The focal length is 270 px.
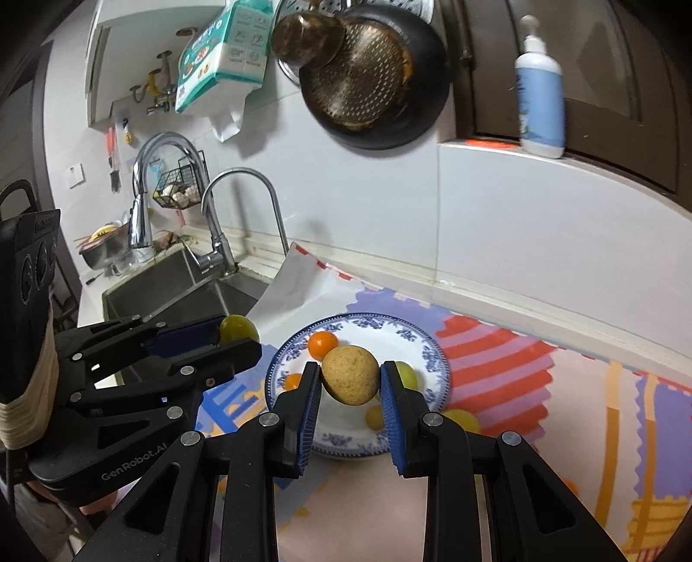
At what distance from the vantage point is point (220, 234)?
1.871ft

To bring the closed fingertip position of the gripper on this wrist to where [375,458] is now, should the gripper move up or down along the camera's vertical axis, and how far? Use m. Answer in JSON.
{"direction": "down", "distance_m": 0.119}

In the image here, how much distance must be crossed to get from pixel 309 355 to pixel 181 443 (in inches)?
11.25

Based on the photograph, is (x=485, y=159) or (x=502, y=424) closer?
(x=502, y=424)

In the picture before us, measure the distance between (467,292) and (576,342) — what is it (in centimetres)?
18.4

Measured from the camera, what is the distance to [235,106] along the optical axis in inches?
14.08

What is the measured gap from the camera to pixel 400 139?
292 millimetres

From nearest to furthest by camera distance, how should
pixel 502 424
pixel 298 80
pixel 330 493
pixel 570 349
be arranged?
1. pixel 330 493
2. pixel 502 424
3. pixel 570 349
4. pixel 298 80

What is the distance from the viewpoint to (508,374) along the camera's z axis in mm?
281

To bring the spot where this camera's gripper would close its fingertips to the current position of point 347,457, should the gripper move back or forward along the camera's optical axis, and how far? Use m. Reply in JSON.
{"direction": "forward", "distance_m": 0.088}

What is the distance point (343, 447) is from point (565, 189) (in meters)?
0.365

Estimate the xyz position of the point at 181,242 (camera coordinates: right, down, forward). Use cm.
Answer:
(-67.4, -22.1, 89.4)

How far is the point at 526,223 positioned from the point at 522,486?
1.015 ft

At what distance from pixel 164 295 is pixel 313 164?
1.714 ft

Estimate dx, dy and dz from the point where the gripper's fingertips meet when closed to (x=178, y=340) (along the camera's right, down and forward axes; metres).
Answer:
(-0.108, -0.010, 0.010)

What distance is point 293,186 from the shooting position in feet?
1.535

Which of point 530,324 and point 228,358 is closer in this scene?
point 228,358

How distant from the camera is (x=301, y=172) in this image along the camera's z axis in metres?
0.440

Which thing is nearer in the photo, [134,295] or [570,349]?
[570,349]

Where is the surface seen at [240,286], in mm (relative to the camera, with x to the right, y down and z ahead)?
(-247, -25, 569)

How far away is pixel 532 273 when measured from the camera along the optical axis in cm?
28.7

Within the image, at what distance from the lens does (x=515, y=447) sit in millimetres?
58

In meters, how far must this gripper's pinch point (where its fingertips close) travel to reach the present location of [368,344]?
0.226

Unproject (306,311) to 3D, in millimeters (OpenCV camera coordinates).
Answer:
(-73, 24, 444)

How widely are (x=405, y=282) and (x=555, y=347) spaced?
9.98 inches

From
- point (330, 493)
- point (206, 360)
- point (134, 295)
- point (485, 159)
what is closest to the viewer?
point (206, 360)

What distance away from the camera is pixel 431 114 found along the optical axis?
0.817 ft
